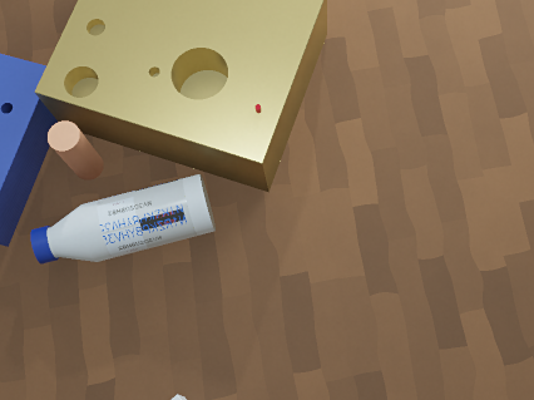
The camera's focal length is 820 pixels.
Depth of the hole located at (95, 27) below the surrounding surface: 1 centimetre
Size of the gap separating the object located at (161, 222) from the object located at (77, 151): 3 centimetres
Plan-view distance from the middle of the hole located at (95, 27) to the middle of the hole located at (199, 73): 10 centimetres
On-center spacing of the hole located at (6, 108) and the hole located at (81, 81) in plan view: 7 centimetres
